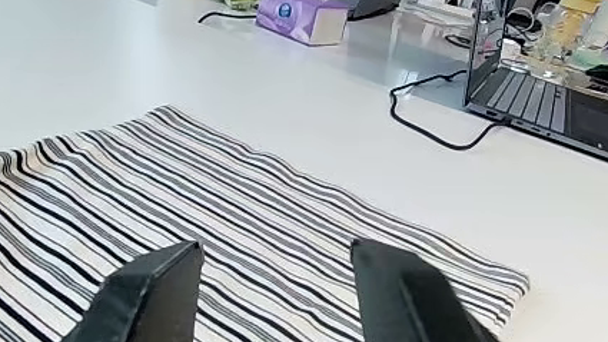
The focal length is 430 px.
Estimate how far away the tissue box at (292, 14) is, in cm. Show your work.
Actual size: about 14.6 cm
Edges: (260, 5), (344, 28)
Apparent size = sqrt((344 - 260)^2 + (28 - 5)^2) = 87 px
Depth = focal length * actual size / apparent size = 430 * 14.6 / 87 = 72.2 cm
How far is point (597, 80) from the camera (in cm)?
87.3
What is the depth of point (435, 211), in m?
0.348
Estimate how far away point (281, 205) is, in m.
0.313
